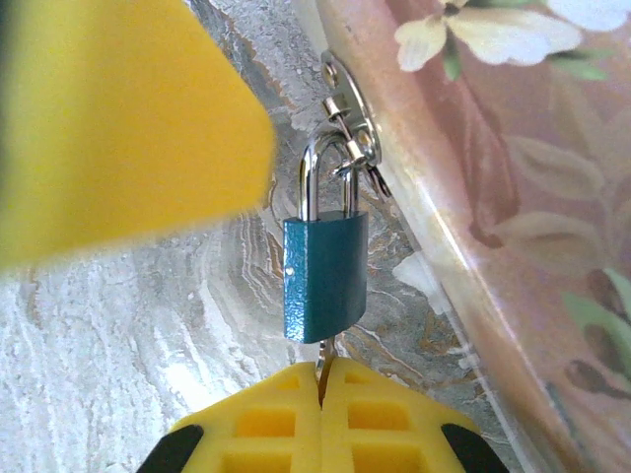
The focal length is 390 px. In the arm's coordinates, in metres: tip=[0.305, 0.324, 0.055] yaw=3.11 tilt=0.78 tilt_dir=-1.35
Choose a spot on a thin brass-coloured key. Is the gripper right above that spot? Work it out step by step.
Thin brass-coloured key: at (322, 370)
Going straight down, the gripper lands at: (348, 375)
Offset right in the picture ≈ 0.003 m
Offset up in the picture ≈ 0.003 m
Picture right, in the arm's axes = (cos(yaw), sin(yaw)) = (cos(3.11), sin(3.11)) = (-1.000, 0.032)
Picture up, in the arm's axes = (-sin(yaw), cos(yaw)) = (-0.032, -1.000)
Move = offset right * picture right + offset up * picture up = 0.003 * (-1.000, 0.032) + 0.003 * (-0.032, -1.000) = (-0.003, -0.003) m
Target = tip + move = (0.305, 0.324) + (-0.003, -0.003) = (0.302, 0.321) m
Distance to move = sqrt((-0.003)^2 + (-0.003)^2) = 0.004 m
Lined up (within 0.02 m)? 0.004 < 0.02, so yes
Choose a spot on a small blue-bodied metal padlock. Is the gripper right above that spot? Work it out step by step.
Small blue-bodied metal padlock: at (325, 277)
Going straight down, the gripper lands at: (348, 375)
Offset right in the picture ≈ 0.007 m (as if seen from straight overhead; perspective puts the point's pixel left of the landing spot)
Offset up in the picture ≈ 0.021 m
Picture right, in the arm's axes = (cos(yaw), sin(yaw)) = (cos(3.11), sin(3.11)) = (-1.000, 0.032)
Picture up, in the arm's axes = (-sin(yaw), cos(yaw)) = (-0.032, -1.000)
Move = offset right * picture right + offset up * picture up = 0.007 * (-1.000, 0.032) + 0.021 * (-0.032, -1.000) = (-0.008, -0.021) m
Target = tip + move = (0.305, 0.324) + (-0.008, -0.021) = (0.297, 0.303) m
Distance to move = sqrt((-0.008)^2 + (-0.021)^2) = 0.022 m
Lined up (within 0.02 m)? 0.022 >= 0.02, so no
